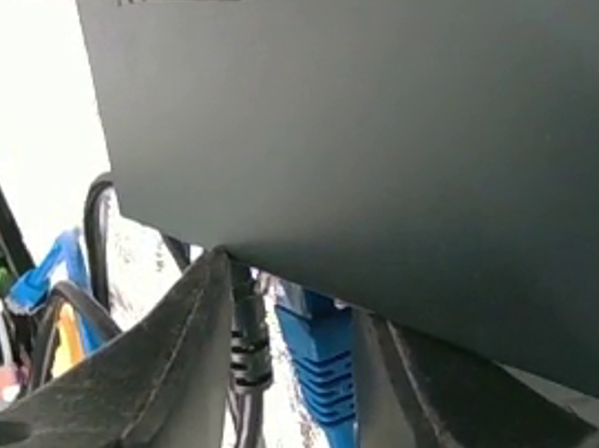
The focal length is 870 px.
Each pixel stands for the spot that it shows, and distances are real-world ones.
Query: How far off is pixel (500, 71) from pixel (429, 409)? No need to be exact.
Result: It comes to 3 cm.
Query: How far off is pixel (206, 261) from pixel (352, 252)? No need to be exact.
Result: It comes to 3 cm.
Query: How far off is pixel (74, 151) from pixel (29, 151)? No need to be exact.
Result: It comes to 7 cm.
Query: Which lies at a shorter distance from the camera: pixel (500, 71) or pixel (206, 261)?
Result: Pixel (500, 71), it seems.
Query: Check: pixel (586, 312) nearer than 10 cm to camera?
Result: yes
Query: How far from the camera would you say pixel (352, 252) is? No need to be exact.
Result: Roughly 11 cm from the viewpoint.
